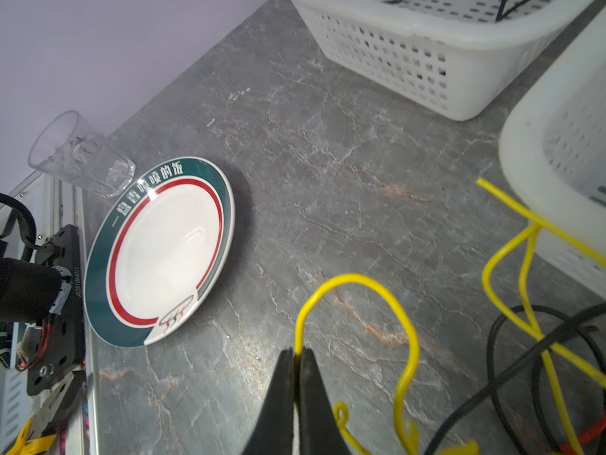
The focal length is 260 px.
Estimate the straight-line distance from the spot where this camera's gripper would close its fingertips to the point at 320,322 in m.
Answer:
0.117

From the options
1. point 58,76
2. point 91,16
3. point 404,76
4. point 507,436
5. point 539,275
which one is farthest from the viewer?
point 58,76

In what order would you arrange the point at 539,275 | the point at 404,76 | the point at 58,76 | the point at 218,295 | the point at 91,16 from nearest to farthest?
1. the point at 539,275
2. the point at 404,76
3. the point at 218,295
4. the point at 91,16
5. the point at 58,76

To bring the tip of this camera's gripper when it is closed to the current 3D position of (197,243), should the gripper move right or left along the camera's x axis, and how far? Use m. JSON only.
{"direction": "left", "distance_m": 0.110}

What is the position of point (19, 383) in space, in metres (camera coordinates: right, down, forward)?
(-0.329, 0.168, 0.290)

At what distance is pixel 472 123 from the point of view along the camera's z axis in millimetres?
227

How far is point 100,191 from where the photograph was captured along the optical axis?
355 millimetres

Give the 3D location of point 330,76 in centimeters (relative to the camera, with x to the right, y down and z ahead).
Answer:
(3.3, -17.3, 30.9)

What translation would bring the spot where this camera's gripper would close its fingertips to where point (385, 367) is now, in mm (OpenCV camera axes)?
(62, 44, 88)

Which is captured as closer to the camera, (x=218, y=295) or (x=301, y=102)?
(x=218, y=295)

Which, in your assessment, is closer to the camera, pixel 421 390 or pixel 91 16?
pixel 421 390

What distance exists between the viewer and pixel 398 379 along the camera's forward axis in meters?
0.179

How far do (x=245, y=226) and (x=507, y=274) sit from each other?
8.69 inches

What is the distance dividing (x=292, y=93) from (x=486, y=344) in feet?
1.001

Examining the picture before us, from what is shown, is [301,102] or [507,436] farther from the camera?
[301,102]

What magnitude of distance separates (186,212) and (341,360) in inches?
8.78

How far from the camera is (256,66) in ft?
1.209

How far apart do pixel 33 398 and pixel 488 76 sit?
1.646ft

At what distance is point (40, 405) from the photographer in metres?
0.267

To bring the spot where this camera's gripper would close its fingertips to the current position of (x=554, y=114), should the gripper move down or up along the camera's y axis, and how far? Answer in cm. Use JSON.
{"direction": "up", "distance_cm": 9.1}

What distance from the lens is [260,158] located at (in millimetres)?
297

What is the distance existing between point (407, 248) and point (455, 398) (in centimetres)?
9.5

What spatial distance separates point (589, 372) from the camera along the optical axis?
0.500 feet

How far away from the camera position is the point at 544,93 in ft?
0.357

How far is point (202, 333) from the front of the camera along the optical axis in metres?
0.240

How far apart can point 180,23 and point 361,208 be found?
0.452 m

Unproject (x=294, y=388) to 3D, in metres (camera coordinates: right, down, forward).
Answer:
(-0.003, 0.044, 0.076)
